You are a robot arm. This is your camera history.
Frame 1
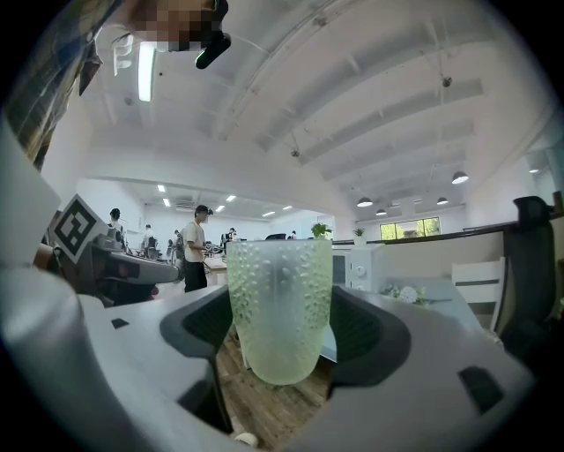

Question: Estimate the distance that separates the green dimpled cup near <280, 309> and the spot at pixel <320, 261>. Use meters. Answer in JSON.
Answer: {"value_m": 0.036}

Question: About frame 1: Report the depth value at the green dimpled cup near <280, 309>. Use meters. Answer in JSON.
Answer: {"value_m": 0.068}

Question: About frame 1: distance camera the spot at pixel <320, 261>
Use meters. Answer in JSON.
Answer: {"value_m": 0.074}

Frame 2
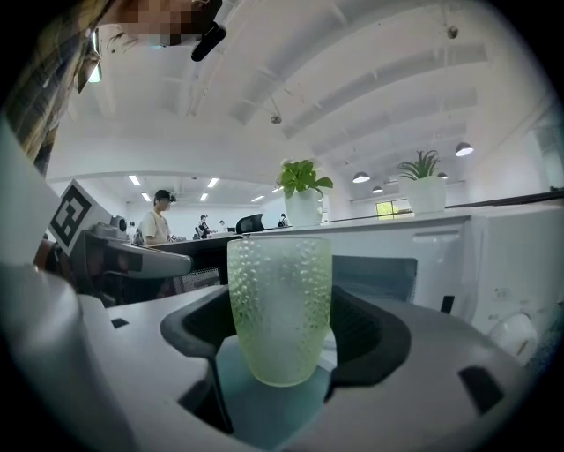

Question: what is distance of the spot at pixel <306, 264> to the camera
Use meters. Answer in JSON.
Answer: {"value_m": 0.063}

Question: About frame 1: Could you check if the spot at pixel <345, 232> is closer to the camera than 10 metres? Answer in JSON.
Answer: {"value": true}

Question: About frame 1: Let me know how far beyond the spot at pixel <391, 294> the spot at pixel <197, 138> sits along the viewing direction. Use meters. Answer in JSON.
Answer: {"value_m": 2.077}

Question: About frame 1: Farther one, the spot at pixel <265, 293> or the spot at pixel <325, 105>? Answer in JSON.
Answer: {"value": "spot at pixel <325, 105>"}

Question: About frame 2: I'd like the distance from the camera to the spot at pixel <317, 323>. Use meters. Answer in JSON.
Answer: {"value_m": 0.068}

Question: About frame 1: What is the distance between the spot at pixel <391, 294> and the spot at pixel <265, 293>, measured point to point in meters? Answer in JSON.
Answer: {"value_m": 0.608}

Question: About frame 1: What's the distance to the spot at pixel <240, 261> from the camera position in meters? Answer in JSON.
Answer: {"value_m": 0.072}

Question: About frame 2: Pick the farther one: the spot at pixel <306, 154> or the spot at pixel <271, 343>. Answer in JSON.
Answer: {"value": "spot at pixel <306, 154>"}

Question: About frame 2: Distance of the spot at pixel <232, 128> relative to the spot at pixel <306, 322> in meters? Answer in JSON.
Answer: {"value_m": 3.647}

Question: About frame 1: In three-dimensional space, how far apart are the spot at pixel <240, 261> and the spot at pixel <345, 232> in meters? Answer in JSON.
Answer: {"value_m": 6.356}

